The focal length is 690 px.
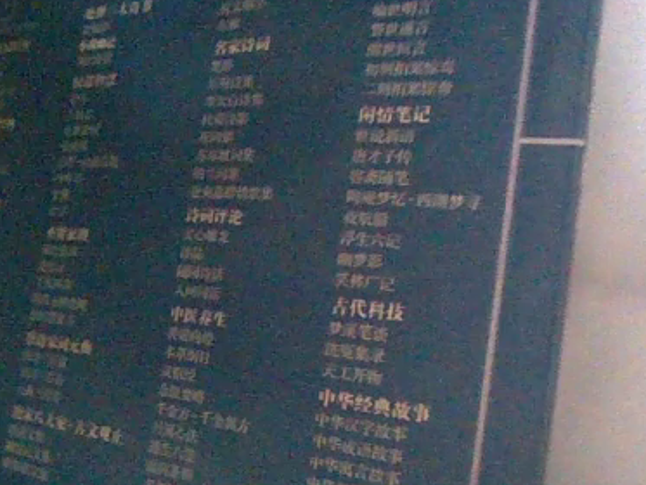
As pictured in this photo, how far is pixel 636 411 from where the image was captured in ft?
0.32

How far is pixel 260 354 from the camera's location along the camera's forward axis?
96 mm

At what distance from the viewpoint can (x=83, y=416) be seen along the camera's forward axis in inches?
4.06

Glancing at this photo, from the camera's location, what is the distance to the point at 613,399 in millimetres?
97

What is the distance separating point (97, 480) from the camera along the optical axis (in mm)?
100

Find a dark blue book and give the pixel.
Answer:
(250,290)
